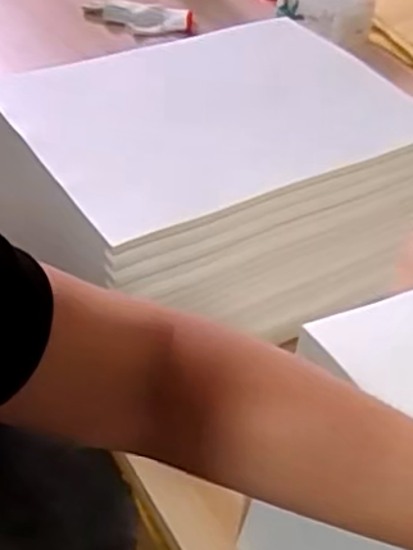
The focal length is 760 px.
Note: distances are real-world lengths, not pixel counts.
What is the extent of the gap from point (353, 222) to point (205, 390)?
42.6 centimetres

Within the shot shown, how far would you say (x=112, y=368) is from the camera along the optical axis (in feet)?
1.223

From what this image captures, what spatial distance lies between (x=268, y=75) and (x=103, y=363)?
53.8 cm

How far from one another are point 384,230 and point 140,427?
49.4cm

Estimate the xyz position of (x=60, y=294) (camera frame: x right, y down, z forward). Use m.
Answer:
(-0.070, 0.009, 0.362)

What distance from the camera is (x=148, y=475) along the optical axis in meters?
0.692

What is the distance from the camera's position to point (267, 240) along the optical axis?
2.274 feet

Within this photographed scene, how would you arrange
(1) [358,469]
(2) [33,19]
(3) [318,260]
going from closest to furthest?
(1) [358,469] → (3) [318,260] → (2) [33,19]

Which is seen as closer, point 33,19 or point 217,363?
point 217,363

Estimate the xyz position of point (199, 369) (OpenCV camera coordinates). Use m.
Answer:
(-0.004, 0.047, 0.374)

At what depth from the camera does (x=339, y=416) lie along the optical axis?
364 mm

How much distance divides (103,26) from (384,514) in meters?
1.163

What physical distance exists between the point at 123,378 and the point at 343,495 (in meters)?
0.119

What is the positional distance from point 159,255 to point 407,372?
0.212 m

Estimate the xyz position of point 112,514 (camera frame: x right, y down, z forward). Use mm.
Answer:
(-191, 487, 1508)

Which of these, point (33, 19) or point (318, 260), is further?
point (33, 19)

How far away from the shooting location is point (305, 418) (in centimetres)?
36.7

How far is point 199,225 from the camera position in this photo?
24.32 inches

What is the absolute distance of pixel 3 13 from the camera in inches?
56.86

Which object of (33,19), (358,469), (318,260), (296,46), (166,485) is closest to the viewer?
(358,469)

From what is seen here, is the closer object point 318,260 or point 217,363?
point 217,363

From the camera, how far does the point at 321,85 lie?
0.814m

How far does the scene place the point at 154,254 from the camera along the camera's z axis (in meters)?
0.608
